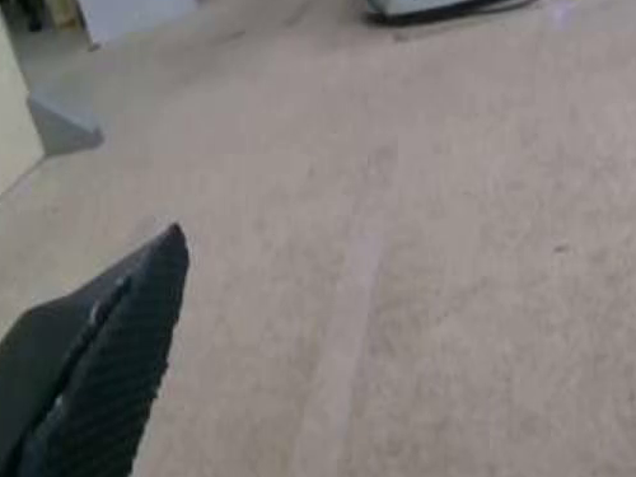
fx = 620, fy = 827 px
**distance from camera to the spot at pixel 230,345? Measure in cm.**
64.8

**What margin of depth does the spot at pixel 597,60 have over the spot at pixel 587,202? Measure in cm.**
23.9

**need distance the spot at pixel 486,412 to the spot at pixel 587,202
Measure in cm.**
24.9

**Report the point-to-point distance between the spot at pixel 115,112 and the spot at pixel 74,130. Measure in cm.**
11.8

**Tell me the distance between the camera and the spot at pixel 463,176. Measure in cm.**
74.4

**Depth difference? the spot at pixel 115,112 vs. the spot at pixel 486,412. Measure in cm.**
93.0

